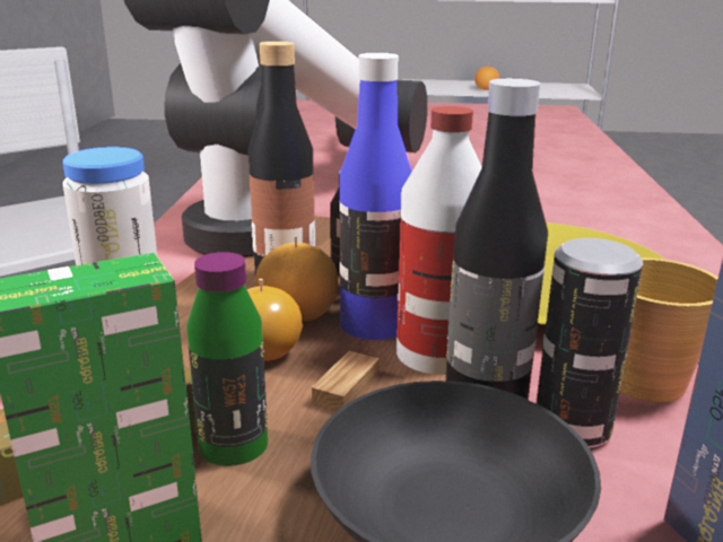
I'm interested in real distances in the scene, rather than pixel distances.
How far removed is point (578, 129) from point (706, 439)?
1.122 metres

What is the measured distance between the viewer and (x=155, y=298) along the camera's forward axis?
32.7 cm

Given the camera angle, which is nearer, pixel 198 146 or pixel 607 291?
pixel 607 291

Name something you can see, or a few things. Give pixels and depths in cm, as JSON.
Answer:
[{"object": "block", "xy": [345, 381], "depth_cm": 52.4}, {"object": "bottle", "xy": [499, 252], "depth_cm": 44.2}, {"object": "bowl", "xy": [453, 466], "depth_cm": 45.2}, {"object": "cup", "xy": [667, 330], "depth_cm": 49.7}]

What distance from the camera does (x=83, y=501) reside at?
347 millimetres

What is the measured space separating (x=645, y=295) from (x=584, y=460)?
0.206m

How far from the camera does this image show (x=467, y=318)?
0.470 m

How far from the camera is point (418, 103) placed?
3.219 feet

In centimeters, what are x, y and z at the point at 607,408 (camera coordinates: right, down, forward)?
(16.0, 8.9, 46.5)

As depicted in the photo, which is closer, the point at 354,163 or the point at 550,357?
the point at 550,357

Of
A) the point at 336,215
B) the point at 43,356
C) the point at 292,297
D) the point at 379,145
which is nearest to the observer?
the point at 43,356

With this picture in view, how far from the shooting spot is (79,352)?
1.048 feet

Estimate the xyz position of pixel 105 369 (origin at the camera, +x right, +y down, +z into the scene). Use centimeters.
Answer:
(-11.7, 4.5, 32.8)

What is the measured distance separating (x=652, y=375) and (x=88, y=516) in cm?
38.6

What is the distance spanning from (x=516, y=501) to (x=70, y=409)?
255mm

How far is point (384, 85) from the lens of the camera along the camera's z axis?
543 mm

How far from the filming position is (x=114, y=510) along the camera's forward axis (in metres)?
0.357

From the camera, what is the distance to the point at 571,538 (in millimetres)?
349
